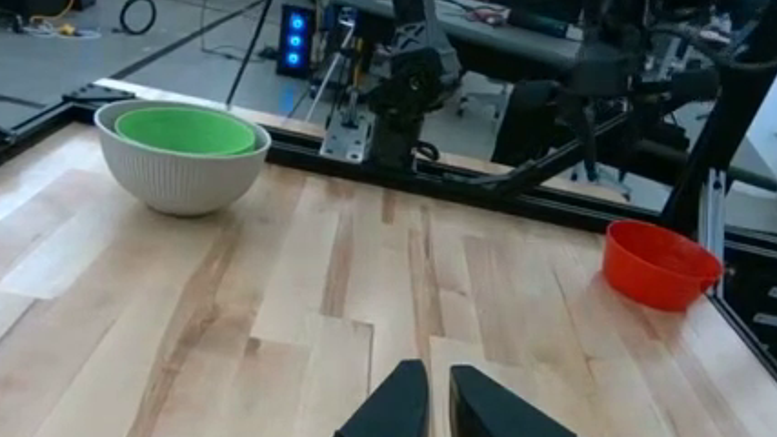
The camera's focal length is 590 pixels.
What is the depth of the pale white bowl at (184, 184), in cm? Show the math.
Real size ≈ 12.7 cm
Opposite edges: (100, 145), (256, 173)
Size in pixels = √((256 − 100)² + (173 − 145)²) = 158 px
Distance = focal length × real size ÷ size in pixels = 590 × 12.7 ÷ 158 = 47.4 cm
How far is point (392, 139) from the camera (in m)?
0.674
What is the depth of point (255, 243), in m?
0.522
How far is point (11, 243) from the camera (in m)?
0.443
